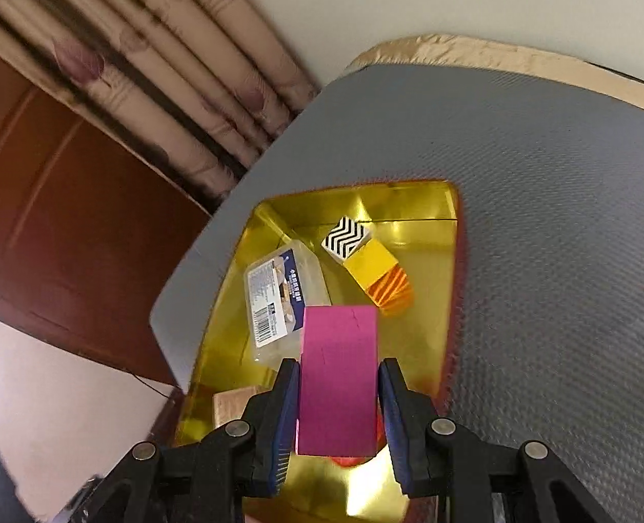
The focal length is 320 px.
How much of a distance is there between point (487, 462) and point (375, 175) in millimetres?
261

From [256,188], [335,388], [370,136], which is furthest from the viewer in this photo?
[256,188]

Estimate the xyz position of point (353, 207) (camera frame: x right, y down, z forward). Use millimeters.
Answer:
(23, -40, 233)

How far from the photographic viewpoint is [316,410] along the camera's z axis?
100mm

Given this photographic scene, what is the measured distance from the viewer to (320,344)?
11.1 centimetres

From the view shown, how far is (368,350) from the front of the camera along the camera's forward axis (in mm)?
108

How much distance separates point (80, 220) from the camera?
61.0 centimetres

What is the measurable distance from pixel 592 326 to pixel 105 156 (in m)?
0.887

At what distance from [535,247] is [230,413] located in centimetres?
23.4

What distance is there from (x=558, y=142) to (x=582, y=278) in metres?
0.128

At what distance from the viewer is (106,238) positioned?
0.669 metres

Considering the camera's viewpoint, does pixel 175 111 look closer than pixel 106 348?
Yes

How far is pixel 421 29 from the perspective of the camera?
0.374m

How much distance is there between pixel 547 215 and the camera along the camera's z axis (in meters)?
0.180

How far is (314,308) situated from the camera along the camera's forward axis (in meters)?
0.117

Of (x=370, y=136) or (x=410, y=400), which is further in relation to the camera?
(x=370, y=136)

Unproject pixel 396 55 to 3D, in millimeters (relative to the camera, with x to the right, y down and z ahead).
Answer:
(102, -305, 383)

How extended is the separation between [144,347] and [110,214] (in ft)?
1.317

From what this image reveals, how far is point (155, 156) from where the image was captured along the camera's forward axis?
55.7cm

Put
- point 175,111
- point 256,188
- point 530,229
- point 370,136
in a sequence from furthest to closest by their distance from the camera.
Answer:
point 175,111 → point 256,188 → point 370,136 → point 530,229

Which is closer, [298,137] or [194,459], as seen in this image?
[194,459]

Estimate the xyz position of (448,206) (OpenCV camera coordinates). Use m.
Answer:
(0.081, -0.037, 0.192)

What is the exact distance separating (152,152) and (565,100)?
0.674 meters
